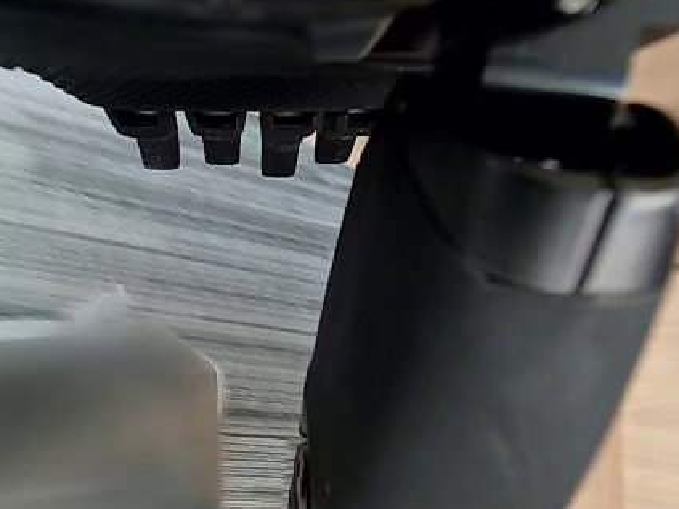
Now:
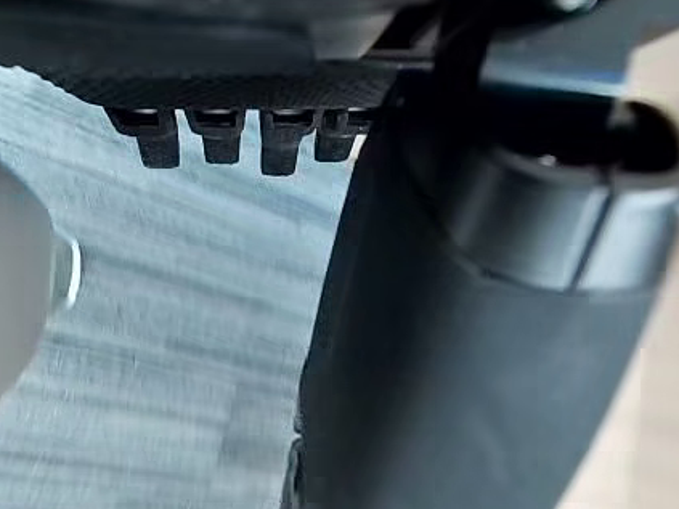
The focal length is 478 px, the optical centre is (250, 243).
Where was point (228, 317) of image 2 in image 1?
[272, 384]
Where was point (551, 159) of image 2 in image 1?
on the gripper
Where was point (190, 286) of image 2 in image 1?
[227, 358]
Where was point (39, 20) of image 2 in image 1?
on the gripper
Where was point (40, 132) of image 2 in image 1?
[49, 219]
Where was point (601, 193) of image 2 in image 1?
on the gripper
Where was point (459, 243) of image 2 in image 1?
on the gripper
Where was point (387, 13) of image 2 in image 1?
on the gripper
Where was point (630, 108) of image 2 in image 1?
on the gripper
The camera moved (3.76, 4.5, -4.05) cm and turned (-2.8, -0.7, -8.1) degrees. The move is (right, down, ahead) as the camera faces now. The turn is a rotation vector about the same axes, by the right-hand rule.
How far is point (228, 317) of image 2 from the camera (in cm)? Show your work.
Match in image 1: (272, 384)
Lens distortion: small
Corrected for the turn = (272, 384) rotated by (2.8, 0.7, 8.1) degrees = (259, 361)
Disparity in y = 361 - 317 = 44 px
Pixels from centre = 361 - 243 = 118 px
Depth = (focal length * move down - pixels from centre * move ahead) / disparity = (478 * 4.5 - 118 * (-4.05)) / 44 = (2151 - (-477.9)) / 44 = 2628.9 / 44 = 59.7 cm
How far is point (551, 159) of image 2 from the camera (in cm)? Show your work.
Match in image 1: it moves with the camera, so can't triangulate
Estimated depth ~ 4.1 cm
